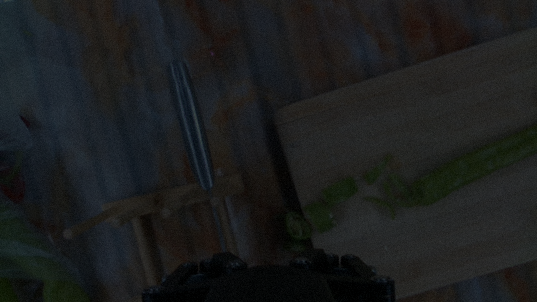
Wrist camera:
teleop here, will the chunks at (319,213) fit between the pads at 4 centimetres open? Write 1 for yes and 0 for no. 1
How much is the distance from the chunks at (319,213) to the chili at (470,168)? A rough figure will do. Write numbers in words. sixteen centimetres
